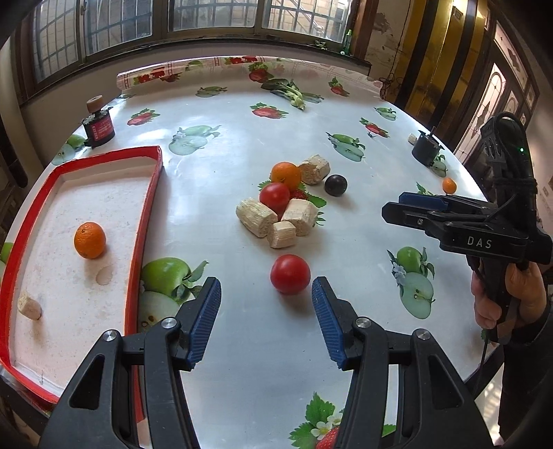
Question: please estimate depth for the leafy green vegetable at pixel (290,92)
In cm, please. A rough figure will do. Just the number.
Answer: 45

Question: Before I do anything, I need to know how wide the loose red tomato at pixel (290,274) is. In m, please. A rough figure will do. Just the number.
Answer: 0.03

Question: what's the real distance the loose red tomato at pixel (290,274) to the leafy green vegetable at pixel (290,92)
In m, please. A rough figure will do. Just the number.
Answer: 0.47

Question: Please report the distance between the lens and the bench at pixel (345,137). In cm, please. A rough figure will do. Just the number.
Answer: 37

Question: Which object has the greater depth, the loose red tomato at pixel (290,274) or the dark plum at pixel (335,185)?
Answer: dark plum

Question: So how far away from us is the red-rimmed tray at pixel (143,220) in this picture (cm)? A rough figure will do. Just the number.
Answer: 18

